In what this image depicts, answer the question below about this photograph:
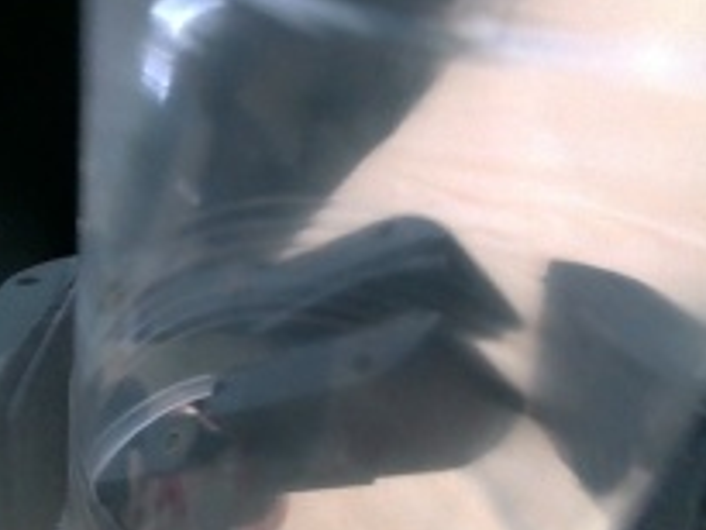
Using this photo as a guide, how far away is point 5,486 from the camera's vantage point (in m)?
0.068

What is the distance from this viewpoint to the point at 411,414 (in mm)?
77

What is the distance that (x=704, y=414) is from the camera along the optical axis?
0.083 m

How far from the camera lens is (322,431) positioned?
0.077 metres

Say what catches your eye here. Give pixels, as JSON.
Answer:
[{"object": "cup", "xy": [418, 235]}]

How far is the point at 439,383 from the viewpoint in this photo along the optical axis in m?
0.076

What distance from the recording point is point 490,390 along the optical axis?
0.077m
